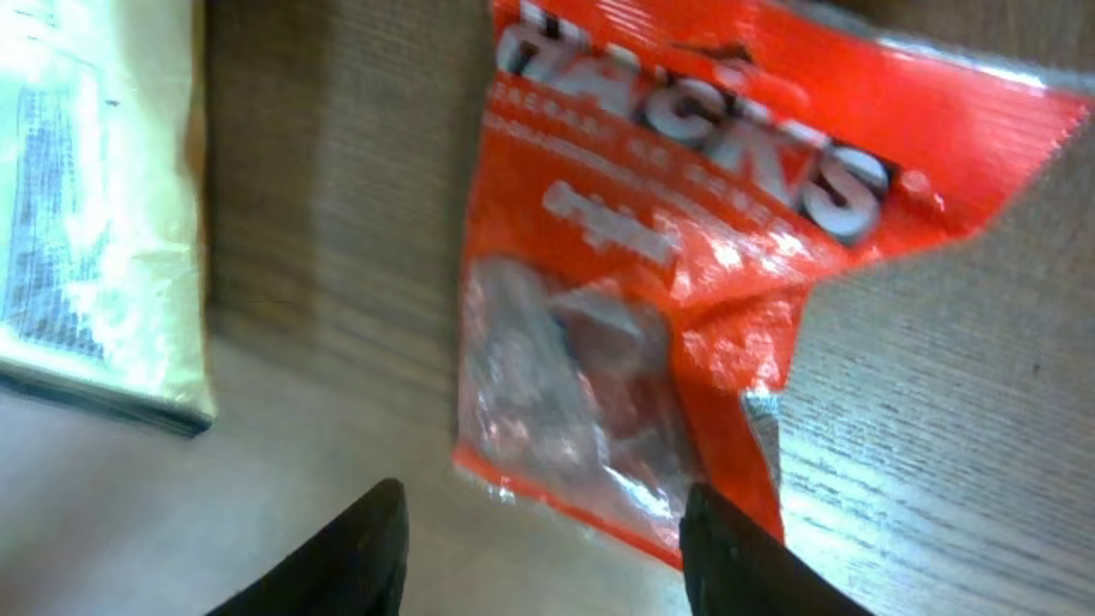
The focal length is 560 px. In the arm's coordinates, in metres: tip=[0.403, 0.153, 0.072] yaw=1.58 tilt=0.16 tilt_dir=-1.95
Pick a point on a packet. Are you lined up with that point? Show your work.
Packet: pixel (736, 151)
Going straight down, the gripper lands at: (573, 366)
Offset right in the image ≈ 0.034 m
Offset up in the image ≈ 0.054 m
Image right, in the arm's axes = (cos(yaw), sin(yaw)) = (cos(1.58), sin(1.58)) = (-0.009, 1.000)
Image up, in the arm's axes = (-sin(yaw), cos(yaw)) = (-1.000, -0.009)
Move = offset right · image right + offset up · image up = 0.034 · (-0.009, 1.000) + 0.054 · (-1.000, -0.009) = (-0.054, 0.034) m
Goal = tip + move = (0.403, 0.153) + (-0.054, 0.034) = (0.349, 0.187) m
Length of the move = √((-0.054)² + 0.034²) = 0.064 m
Lined up (within 0.02 m)? 0.064 ≥ 0.02, so no
